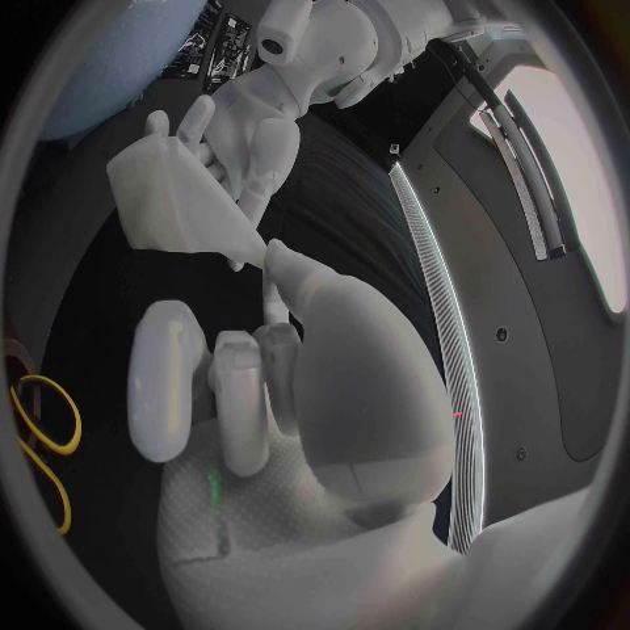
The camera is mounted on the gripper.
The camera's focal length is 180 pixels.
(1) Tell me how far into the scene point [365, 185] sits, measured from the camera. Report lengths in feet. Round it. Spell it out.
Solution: five feet
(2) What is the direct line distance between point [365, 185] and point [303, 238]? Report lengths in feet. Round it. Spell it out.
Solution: four feet
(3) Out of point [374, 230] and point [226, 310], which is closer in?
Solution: point [226, 310]
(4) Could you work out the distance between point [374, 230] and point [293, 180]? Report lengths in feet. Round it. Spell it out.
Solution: two feet
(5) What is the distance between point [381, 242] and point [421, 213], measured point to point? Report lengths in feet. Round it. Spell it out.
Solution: three feet
